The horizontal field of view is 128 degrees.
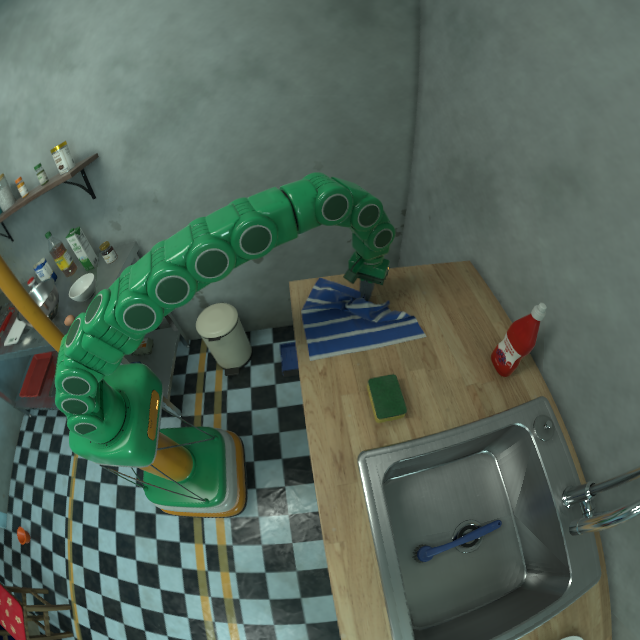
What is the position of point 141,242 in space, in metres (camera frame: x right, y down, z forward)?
(-0.919, -0.399, 1.239)

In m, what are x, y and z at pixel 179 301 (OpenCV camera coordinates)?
(-0.243, -0.032, 0.454)

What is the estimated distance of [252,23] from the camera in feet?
1.988

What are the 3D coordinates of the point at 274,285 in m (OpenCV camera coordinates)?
(-0.262, -0.199, 1.626)

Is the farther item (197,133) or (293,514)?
(293,514)

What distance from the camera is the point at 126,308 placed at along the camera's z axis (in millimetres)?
405

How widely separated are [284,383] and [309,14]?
1808 millimetres

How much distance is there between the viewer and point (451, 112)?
731 mm

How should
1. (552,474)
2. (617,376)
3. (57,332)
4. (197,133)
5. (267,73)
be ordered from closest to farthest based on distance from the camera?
(617,376), (552,474), (57,332), (267,73), (197,133)

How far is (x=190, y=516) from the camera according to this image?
3.496 ft

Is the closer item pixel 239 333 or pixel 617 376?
pixel 617 376

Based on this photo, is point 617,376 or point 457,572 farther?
point 457,572

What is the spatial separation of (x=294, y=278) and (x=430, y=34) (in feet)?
4.588

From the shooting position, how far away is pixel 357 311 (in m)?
0.727

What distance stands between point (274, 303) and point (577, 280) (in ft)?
5.071

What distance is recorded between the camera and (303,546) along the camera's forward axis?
1054mm

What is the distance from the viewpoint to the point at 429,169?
1.011 metres

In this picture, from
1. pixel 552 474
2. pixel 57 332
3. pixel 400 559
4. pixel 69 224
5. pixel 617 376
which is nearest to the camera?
pixel 617 376

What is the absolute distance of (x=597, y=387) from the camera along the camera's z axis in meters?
0.397

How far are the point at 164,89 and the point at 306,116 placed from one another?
58.9cm

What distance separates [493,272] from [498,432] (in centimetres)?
48.2

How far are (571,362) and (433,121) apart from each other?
3.140 ft

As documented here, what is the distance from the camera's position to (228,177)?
1.095 metres
